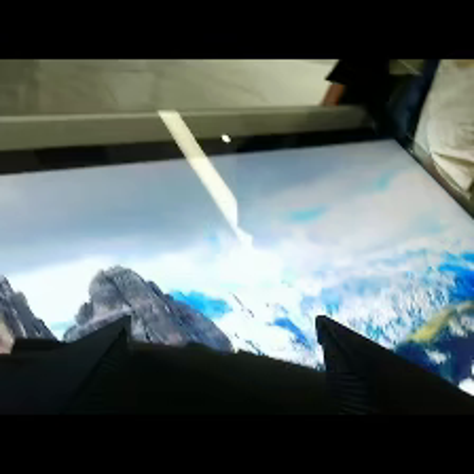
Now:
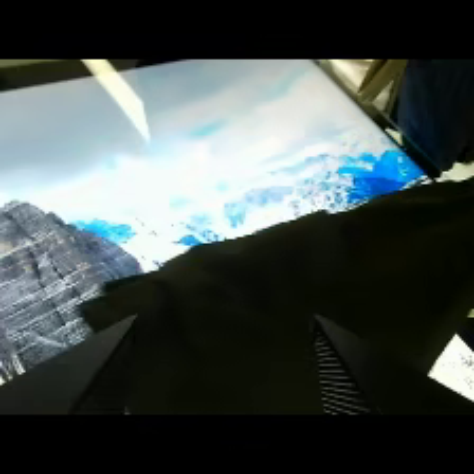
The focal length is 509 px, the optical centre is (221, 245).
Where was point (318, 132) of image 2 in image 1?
[418, 226]
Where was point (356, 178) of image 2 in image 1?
[458, 277]
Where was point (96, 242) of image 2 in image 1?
[190, 314]
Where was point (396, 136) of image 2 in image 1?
out of view
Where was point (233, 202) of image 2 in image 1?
[329, 289]
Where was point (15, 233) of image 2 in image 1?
[115, 297]
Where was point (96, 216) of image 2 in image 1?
[193, 288]
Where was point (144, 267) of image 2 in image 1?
[234, 345]
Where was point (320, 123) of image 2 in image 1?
[420, 217]
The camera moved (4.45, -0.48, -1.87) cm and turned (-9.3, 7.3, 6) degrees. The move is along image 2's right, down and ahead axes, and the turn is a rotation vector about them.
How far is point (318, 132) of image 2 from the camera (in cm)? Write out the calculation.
Same point in image 1: (418, 226)
Lens distortion: small
With the camera's turn undone = (418, 226) rotated by (9.3, -7.3, -6) degrees = (343, 128)
Shift in x = 343 − 318 = 25 px
Pixels from centre = 343 − 221 = 122 px
Depth = (focal length × move right − pixels from centre × move ahead) / shift = (509 × 4.45 − 122 × (-1.87)) / 25 = (2265.05 − (-228.14)) / 25 = 2493.19 / 25 = 99.7 cm
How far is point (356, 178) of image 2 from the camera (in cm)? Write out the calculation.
Same point in image 1: (458, 277)
Lens distortion: small
With the camera's turn undone = (458, 277) rotated by (9.3, -7.3, -6) degrees = (382, 174)
Shift in x = 382 − 356 = 26 px
Pixels from centre = 382 − 221 = 161 px
Depth = (focal length × move right − pixels from centre × move ahead) / shift = (509 × 4.45 − 161 × (-1.87)) / 26 = (2265.05 − (-301.07)) / 26 = 2566.12 / 26 = 98.7 cm
